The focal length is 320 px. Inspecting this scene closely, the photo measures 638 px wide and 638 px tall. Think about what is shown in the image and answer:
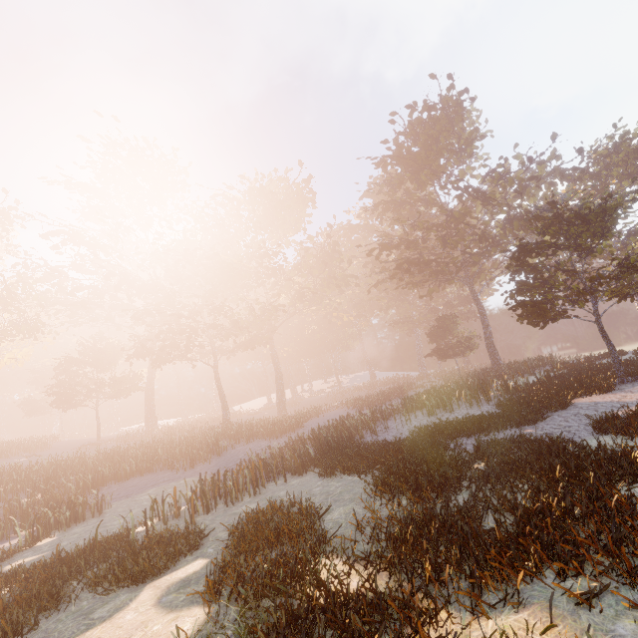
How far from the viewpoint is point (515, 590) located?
12.9 feet

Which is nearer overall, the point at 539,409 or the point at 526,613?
the point at 526,613

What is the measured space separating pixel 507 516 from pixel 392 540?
2.29 metres

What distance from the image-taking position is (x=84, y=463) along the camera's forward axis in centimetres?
2567

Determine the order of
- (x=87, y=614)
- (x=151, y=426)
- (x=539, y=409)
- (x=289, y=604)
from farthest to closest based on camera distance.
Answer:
(x=151, y=426) > (x=539, y=409) > (x=87, y=614) > (x=289, y=604)

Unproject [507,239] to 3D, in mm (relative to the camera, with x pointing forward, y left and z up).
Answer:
(26516, -15702, 6587)

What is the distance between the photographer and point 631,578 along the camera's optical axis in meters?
3.59

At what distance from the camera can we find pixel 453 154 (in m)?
29.2

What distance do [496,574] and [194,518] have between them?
10.0m

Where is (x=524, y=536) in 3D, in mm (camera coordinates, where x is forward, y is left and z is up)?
(4945, -3191, -3377)

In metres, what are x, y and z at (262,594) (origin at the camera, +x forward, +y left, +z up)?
(5.20, 0.92, -4.49)

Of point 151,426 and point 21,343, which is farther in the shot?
point 151,426

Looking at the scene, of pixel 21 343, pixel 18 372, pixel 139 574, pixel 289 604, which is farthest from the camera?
pixel 18 372

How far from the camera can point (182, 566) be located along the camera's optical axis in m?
7.34

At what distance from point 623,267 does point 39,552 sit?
24.6 meters

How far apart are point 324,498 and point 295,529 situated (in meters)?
2.41

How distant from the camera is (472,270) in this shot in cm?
3850

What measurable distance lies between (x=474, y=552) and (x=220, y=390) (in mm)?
35507

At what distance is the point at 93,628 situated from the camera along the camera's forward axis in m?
5.77

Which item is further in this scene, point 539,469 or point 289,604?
point 539,469

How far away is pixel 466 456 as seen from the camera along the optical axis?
9266 mm

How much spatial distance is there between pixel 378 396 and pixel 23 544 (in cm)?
2729

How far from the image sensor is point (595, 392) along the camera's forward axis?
13.2 metres
